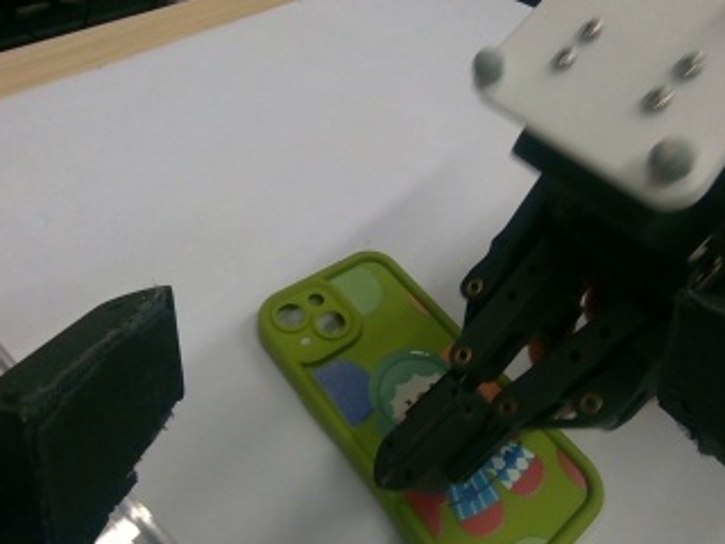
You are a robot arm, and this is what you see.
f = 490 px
lens-to-green case @ (350, 341) distance = 21.5 cm.
lens-to-point at (223, 323) distance = 22.8 cm.
lens-to-point at (712, 440) distance = 7.6 cm.
lens-to-point at (608, 73) distance = 9.5 cm.
lens-to-point at (177, 157) distance = 29.8 cm.
lens-to-point at (495, 499) distance = 18.0 cm.
the point at (504, 218) z-depth = 29.7 cm.
